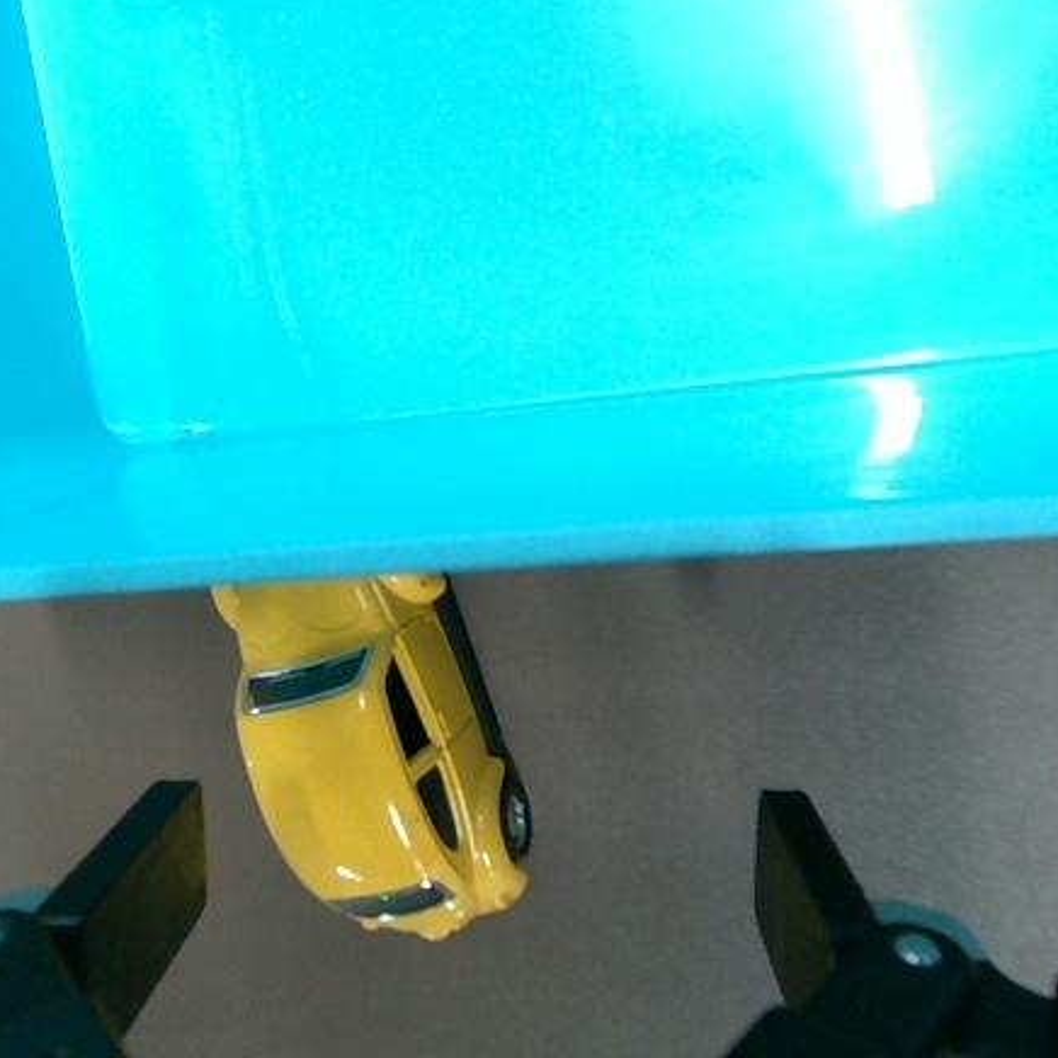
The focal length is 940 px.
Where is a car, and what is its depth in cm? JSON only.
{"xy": [391, 797], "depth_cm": 18.6}
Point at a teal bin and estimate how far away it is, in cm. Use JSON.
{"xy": [229, 234], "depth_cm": 20.9}
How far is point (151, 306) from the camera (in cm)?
21.5
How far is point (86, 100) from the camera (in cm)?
21.2
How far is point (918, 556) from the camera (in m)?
0.187
